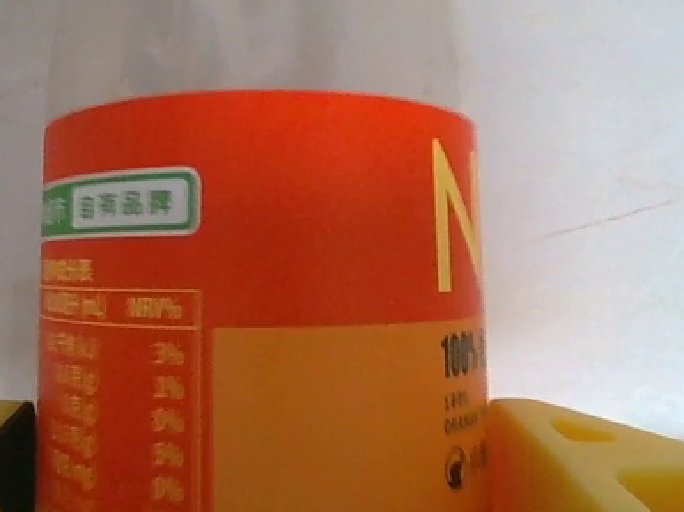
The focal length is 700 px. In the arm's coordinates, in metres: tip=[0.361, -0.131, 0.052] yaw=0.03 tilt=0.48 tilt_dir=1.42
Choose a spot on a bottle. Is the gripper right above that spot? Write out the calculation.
Bottle: at (264, 364)
Going straight down, the gripper lands at: (258, 435)
Gap right in the picture ≈ -0.001 m
Gap up in the picture ≈ 0.015 m
Picture right, in the arm's axes = (cos(yaw), sin(yaw)) = (cos(0.03), sin(0.03)) = (1.000, 0.030)
Picture up, in the arm's axes = (-sin(yaw), cos(yaw)) = (-0.030, 1.000)
Move = gap right × picture right + gap up × picture up = -0.001 × (1.000, 0.030) + 0.015 × (-0.030, 1.000) = (-0.001, 0.015) m
New position = tip + move = (0.361, -0.131) + (-0.001, 0.015) = (0.360, -0.116) m
Distance to move = √((-0.001)² + 0.015²) = 0.015 m
Lined up (within 0.02 m)? 0.015 < 0.02, so yes
